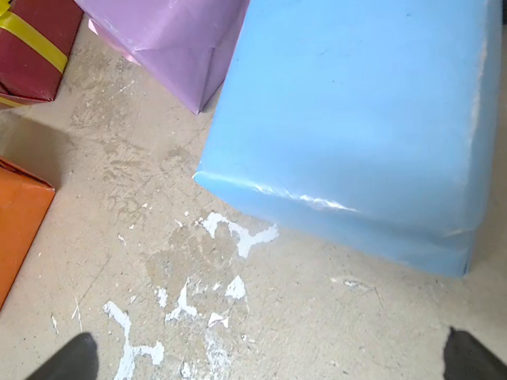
<question>To hold on to the part of the red box @ (5, 67) with a single half-width crop, which side should I cut away, left or right?</question>
<answer>right</answer>
<question>In photo terms, if a rope tied to the light blue box @ (350, 147) is pulled leftwards, does the light blue box @ (350, 147) move toward the centre or away from the centre?</question>
<answer>toward the centre</answer>
